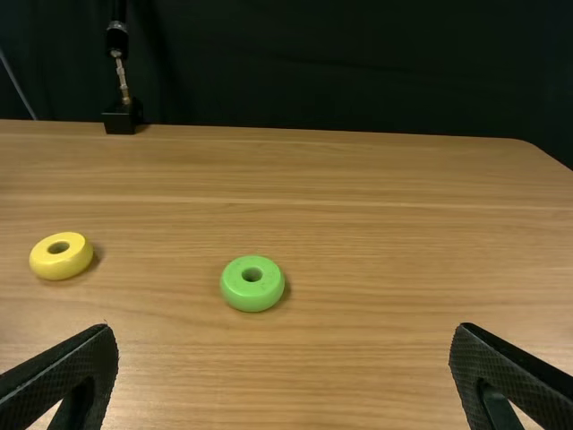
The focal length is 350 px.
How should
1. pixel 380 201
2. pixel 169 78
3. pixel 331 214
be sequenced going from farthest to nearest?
1. pixel 169 78
2. pixel 380 201
3. pixel 331 214

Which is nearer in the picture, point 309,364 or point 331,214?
point 309,364

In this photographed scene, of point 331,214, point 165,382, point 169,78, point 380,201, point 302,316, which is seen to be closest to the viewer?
point 165,382

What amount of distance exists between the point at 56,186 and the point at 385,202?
1.315 ft

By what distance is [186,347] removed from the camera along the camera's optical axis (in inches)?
9.96

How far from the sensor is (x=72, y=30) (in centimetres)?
57.9

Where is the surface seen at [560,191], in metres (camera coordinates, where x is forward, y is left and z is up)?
(0.469, -0.382, 0.035)

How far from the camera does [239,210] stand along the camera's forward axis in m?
0.396

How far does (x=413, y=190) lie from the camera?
1.476 feet

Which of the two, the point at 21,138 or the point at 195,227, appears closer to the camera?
the point at 195,227

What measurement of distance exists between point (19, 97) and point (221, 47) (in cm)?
39.2

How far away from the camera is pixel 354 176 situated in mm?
472

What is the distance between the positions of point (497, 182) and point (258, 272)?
15.02 inches

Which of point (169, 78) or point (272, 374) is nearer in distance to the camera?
point (272, 374)

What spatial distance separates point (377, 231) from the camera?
37.6 cm

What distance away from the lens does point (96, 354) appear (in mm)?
86

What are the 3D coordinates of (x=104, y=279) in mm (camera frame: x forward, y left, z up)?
(302, 154, -56)

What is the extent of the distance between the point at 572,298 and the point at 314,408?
10.28 inches

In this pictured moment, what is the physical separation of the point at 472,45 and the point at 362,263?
0.486 m

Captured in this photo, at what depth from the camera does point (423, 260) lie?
34.3cm

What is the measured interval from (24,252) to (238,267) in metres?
0.210

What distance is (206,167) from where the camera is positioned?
0.475 meters

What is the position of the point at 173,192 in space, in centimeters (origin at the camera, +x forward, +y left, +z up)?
(42.2, 13.0, 3.0)
